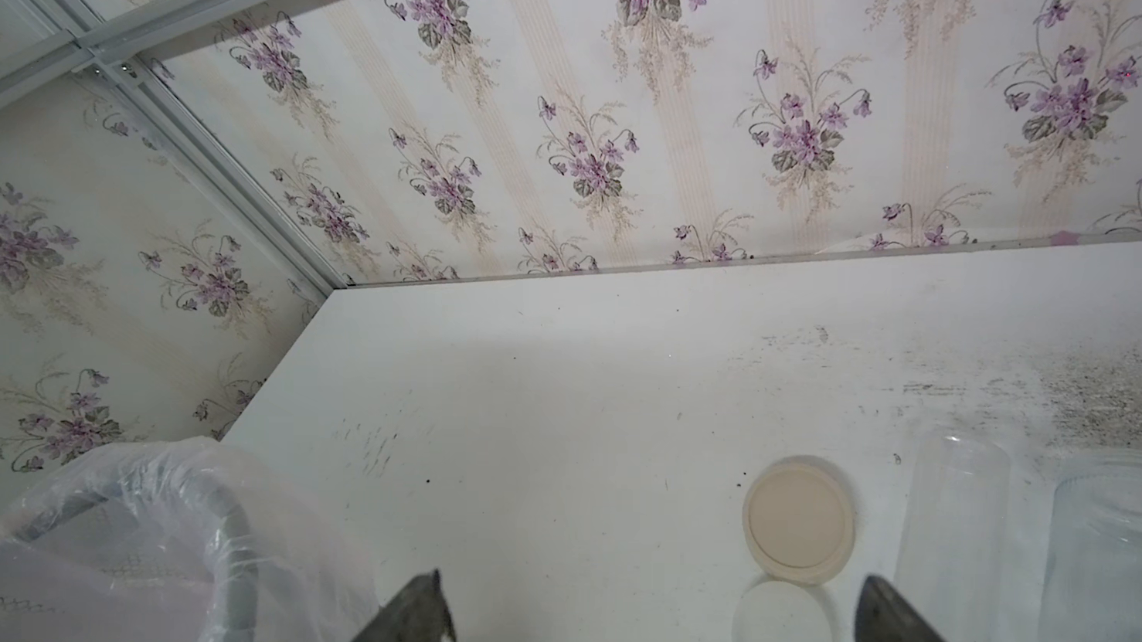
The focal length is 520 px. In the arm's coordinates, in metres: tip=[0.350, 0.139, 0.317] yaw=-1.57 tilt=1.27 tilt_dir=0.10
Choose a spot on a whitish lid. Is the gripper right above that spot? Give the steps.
Whitish lid: pixel (783, 633)
Where the gripper would land: below the image
Offset right in the image ≈ -0.001 m
Offset up in the image ≈ 0.074 m
Image right, in the arm's axes = (cos(yaw), sin(yaw)) = (cos(-1.57), sin(-1.57)) = (0.001, -1.000)
Image up, in the arm's axes = (-sin(yaw), cos(yaw)) = (1.000, 0.001)
Move = offset right × image right + offset up × image up = -0.001 × (0.001, -1.000) + 0.074 × (1.000, 0.001) = (0.074, 0.001) m
Target = tip + move = (0.350, 0.139) + (0.074, 0.001) = (0.424, 0.140) m
Length of the move = √(0.074² + 0.001²) = 0.074 m
Lined up (within 0.02 m)? 0.074 ≥ 0.02, so no
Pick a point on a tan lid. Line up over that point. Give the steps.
Tan lid: pixel (798, 521)
Where the gripper would land: below the image
Offset right in the image ≈ 0.023 m
Offset up in the image ≈ 0.142 m
Image right, in the arm's axes = (cos(yaw), sin(yaw)) = (cos(-1.57), sin(-1.57)) = (0.001, -1.000)
Image up, in the arm's axes = (-sin(yaw), cos(yaw)) = (1.000, 0.001)
Move = offset right × image right + offset up × image up = 0.023 × (0.001, -1.000) + 0.142 × (1.000, 0.001) = (0.142, -0.023) m
Target = tip + move = (0.350, 0.139) + (0.142, -0.023) = (0.492, 0.116) m
Length of the move = √(0.142² + (-0.023)²) = 0.144 m
Lined up already (within 0.02 m)? 0.144 ≥ 0.02, so no
